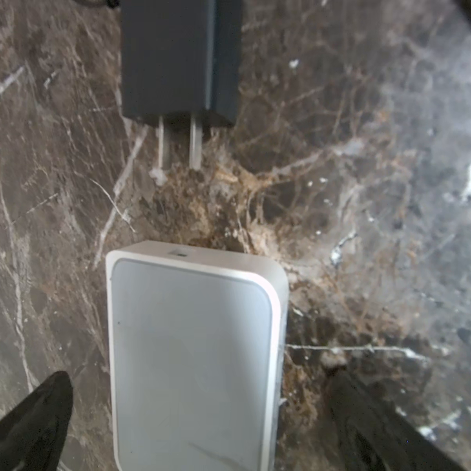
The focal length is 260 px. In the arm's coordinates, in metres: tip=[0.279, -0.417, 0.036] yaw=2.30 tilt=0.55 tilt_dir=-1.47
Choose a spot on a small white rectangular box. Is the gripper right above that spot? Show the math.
Small white rectangular box: pixel (197, 305)
Where the gripper would land: (202, 385)
Gap right in the picture ≈ -0.001 m
Gap up in the picture ≈ 0.029 m
Picture right, in the arm's axes = (cos(yaw), sin(yaw)) = (cos(2.30), sin(2.30)) = (-0.666, 0.746)
Picture up, in the arm's axes = (-sin(yaw), cos(yaw)) = (-0.746, -0.666)
Move = gap right × picture right + gap up × picture up = -0.001 × (-0.666, 0.746) + 0.029 × (-0.746, -0.666) = (-0.021, -0.020) m
Goal = tip + move = (0.279, -0.417) + (-0.021, -0.020) = (0.258, -0.437) m
Length of the move = √((-0.021)² + (-0.020)²) = 0.029 m
Lined up (within 0.02 m)? 0.029 ≥ 0.02, so no
